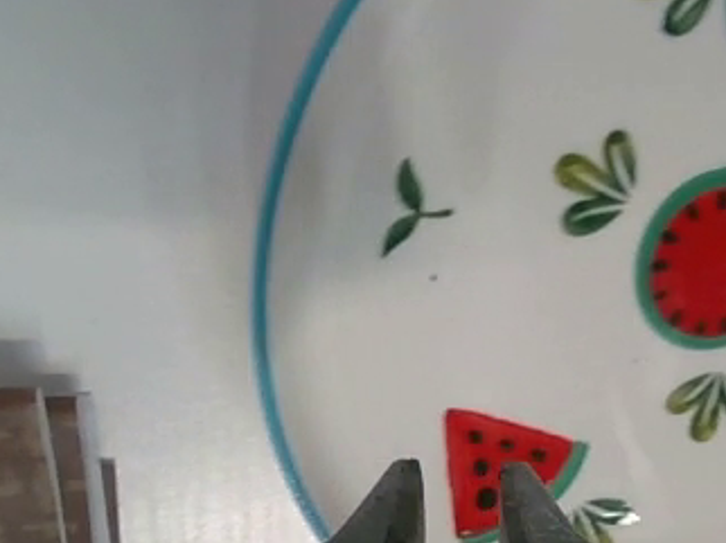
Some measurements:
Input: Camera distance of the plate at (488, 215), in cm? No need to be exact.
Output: 18
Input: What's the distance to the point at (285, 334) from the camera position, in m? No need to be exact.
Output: 0.18
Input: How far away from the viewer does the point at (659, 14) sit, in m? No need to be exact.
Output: 0.17
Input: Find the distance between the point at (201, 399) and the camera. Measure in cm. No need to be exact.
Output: 18
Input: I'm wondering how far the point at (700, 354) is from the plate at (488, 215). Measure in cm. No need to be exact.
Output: 6
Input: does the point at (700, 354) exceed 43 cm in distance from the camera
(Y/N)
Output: N
